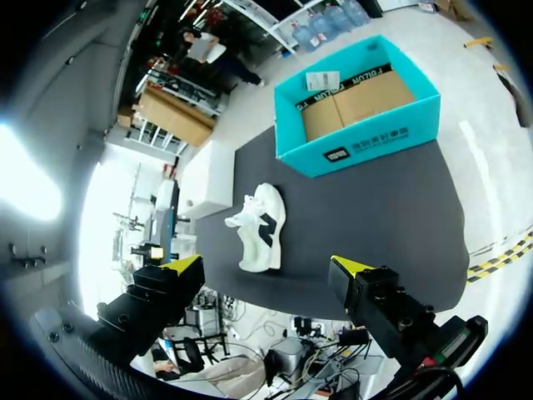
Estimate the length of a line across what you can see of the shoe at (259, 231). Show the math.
Real size ≈ 24.5 cm
Endpoints: (248, 196), (272, 268)
Apparent size = √((272 - 248)² + (268 - 196)²) = 76 px
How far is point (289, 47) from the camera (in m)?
1.962
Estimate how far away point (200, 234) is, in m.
0.978
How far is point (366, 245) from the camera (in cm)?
36.1
